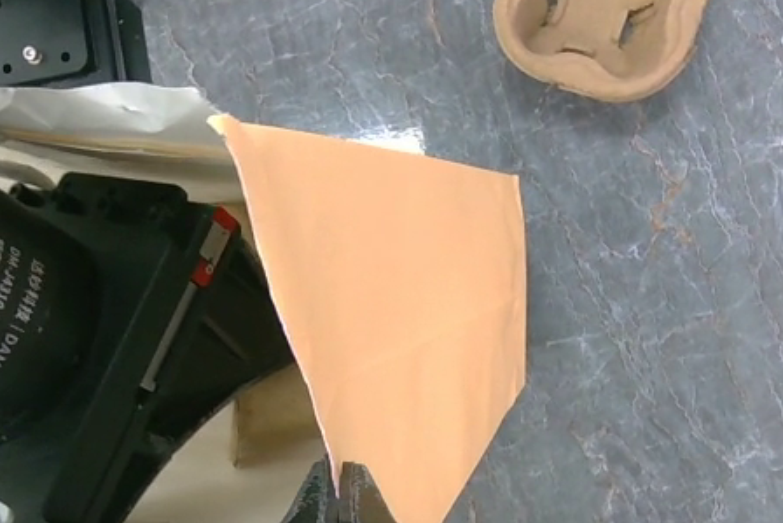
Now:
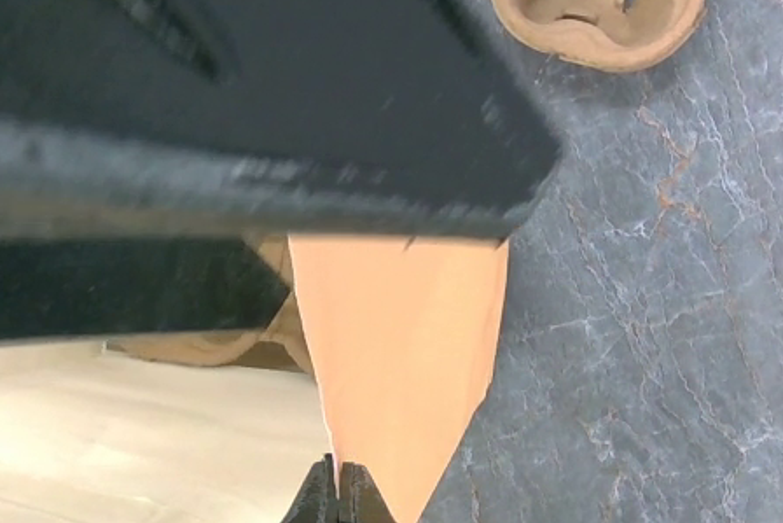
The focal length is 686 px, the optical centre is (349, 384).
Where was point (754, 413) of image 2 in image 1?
[742, 430]
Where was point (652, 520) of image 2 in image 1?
out of view
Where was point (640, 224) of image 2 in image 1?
[634, 247]
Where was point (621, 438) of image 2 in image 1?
[614, 452]
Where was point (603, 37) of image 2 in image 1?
[600, 69]
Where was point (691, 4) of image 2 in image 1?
[682, 41]
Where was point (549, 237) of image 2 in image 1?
[547, 256]
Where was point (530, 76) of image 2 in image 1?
[530, 104]
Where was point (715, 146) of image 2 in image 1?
[705, 174]
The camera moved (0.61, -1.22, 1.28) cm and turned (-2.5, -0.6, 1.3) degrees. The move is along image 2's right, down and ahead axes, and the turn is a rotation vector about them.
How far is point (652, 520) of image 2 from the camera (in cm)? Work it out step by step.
In image 1: out of view, so can't triangulate
Depth: about 41.6 cm
